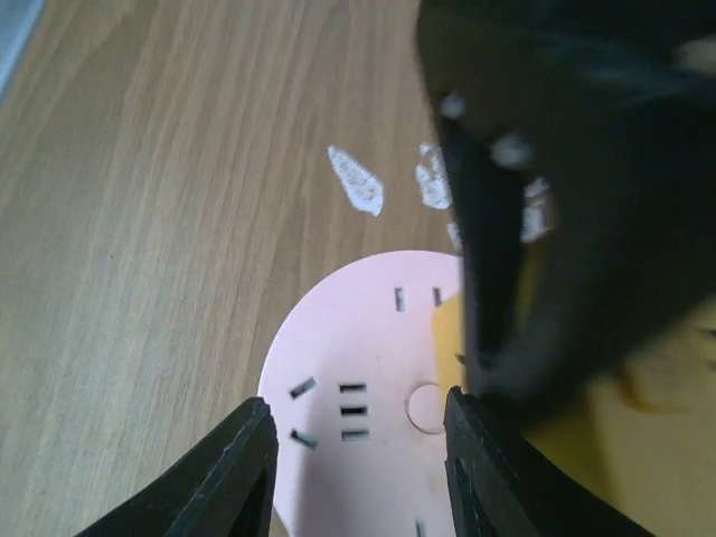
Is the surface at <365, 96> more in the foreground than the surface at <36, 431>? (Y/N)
N
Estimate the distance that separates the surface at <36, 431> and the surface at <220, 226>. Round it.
0.09m
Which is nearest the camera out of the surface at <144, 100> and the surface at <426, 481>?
the surface at <426, 481>
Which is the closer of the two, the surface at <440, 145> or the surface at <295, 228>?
the surface at <440, 145>
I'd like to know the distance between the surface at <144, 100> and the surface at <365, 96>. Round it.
0.10m
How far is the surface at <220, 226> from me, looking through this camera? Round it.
0.17m
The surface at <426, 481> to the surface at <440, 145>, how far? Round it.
0.09m
